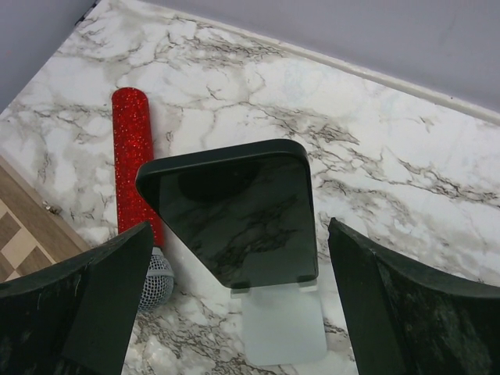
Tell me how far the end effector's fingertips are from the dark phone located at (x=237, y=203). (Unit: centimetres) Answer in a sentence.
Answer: The straight-line distance between the gripper tips and the dark phone located at (x=237, y=203) is 1.8 cm.
